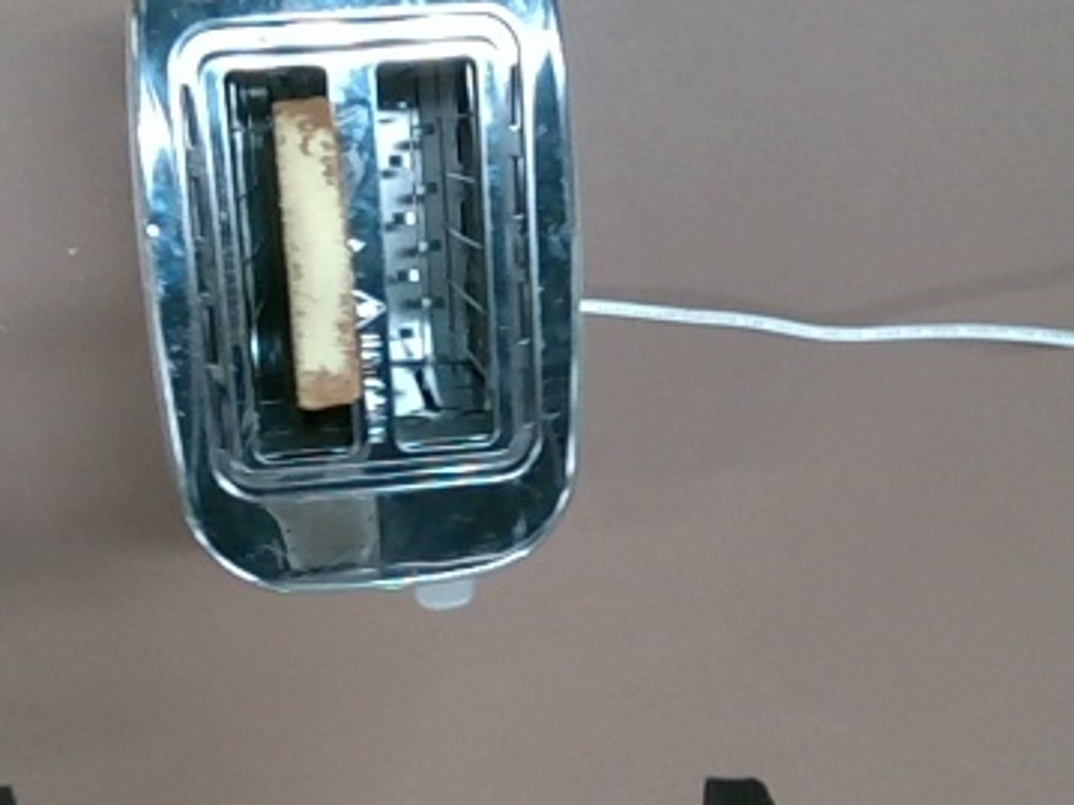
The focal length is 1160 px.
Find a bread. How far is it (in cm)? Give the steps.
Position in the image: (321, 294)
Edge pixels: (303, 101), (331, 408)
Size in pixels = √((331 - 303)² + (408 - 101)²) = 308 px
Actual size ≈ 10.9 cm
Depth = focal length × actual size / size in pixels = 1160 × 10.9 / 308 = 41.1 cm
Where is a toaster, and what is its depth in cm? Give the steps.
Position in the image: (363, 243)
Edge pixels: (140, 255), (573, 227)
Size in pixels = √((573 - 140)² + (255 - 227)²) = 434 px
Actual size ≈ 15.3 cm
Depth = focal length × actual size / size in pixels = 1160 × 15.3 / 434 = 40.9 cm
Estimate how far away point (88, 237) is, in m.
0.574
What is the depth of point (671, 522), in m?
0.634
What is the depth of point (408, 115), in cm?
42.0
